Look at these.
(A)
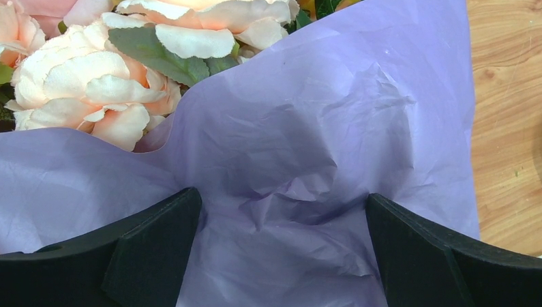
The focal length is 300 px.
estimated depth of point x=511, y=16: 26 centimeters
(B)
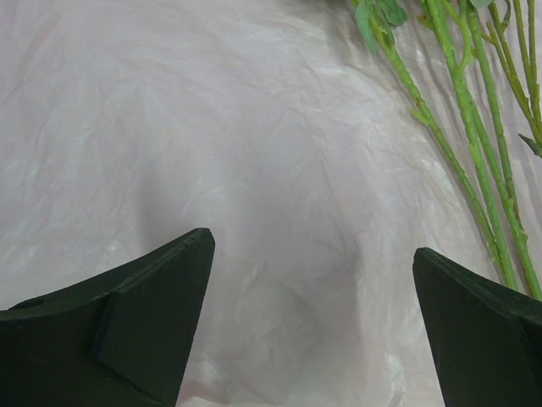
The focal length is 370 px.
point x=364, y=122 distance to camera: 21 centimeters
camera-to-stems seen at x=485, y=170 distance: 21 centimeters
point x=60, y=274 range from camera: 18 centimeters
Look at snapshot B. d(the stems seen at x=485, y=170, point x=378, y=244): 9 centimeters
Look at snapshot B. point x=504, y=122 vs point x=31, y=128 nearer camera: point x=31, y=128
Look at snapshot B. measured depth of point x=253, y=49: 21 centimeters
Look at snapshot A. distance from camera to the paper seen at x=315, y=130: 12 centimeters
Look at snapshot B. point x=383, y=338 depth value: 18 centimeters
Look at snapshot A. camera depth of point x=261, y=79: 12 centimeters
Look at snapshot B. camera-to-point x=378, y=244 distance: 19 centimeters
